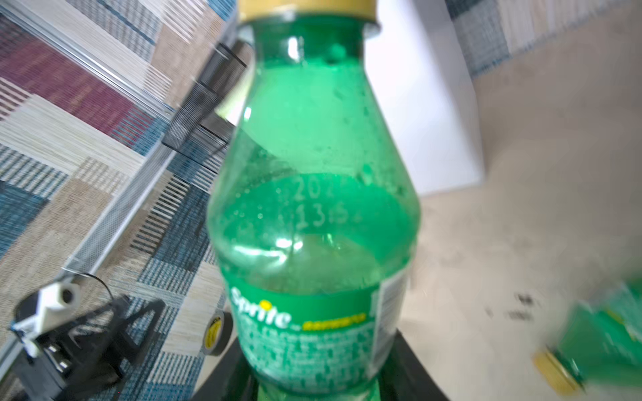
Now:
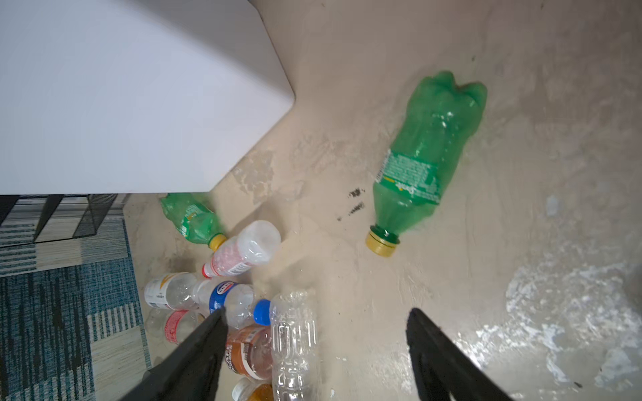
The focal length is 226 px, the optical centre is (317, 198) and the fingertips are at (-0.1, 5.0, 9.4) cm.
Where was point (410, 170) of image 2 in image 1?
out of view
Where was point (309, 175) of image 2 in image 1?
[468, 251]
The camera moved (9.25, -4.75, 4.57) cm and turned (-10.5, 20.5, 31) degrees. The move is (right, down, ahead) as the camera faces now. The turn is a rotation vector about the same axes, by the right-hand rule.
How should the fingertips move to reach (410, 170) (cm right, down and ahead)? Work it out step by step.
Same point in image 1: out of view, so can't triangulate
Depth ≈ 19.1 cm
Right of the camera ≈ 7.9 cm
Down from the camera ≈ -2.2 cm
Offset = (right, down, depth) − fingertips = (7.9, -2.2, 19.1) − (-0.1, 5.0, 9.4) = (8.0, -7.2, 9.7) cm
Between the fingers? no
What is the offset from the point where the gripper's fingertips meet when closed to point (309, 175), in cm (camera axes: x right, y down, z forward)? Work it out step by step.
Same point in image 1: (468, 251)
Lens distortion: small
With the camera's turn undone = (468, 251) rotated by (10.5, -20.5, -31) degrees = (368, 153)
Parallax in x = 368 − 309 = 59 px
Pixels from centre = 368 − 317 = 51 px
Depth = (focal length × move right − pixels from centre × move ahead) / parallax = (226 × 9.25 − 51 × 4.57) / 59 = (2090.5 − 233.07) / 59 = 1857.43 / 59 = 31.5 cm
Right of the camera ≈ -1.2 cm
Down from the camera ≈ -2.9 cm
Offset = (right, down, depth) − fingertips = (-1.2, -2.9, 31.5) − (-0.1, 5.0, 9.4) = (-1.1, -7.9, 22.1) cm
Between the fingers? no
